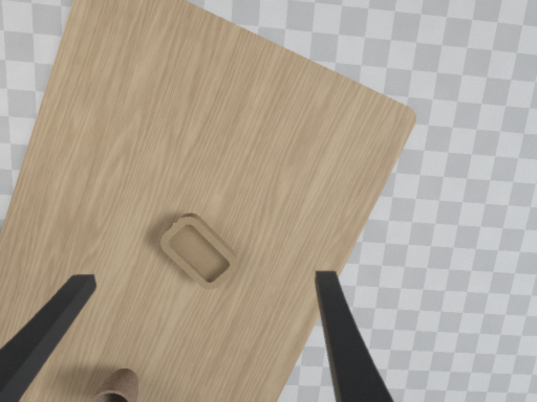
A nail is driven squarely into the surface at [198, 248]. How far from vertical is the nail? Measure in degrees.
0
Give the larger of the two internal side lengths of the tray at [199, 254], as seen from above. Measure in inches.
2.6
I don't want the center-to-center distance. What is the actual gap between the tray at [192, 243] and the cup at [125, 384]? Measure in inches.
5.3
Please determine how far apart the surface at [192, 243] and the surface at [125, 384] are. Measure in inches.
6.7
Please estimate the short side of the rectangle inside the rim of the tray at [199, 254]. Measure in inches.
1.3
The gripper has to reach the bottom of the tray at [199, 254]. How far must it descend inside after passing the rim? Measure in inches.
0.3
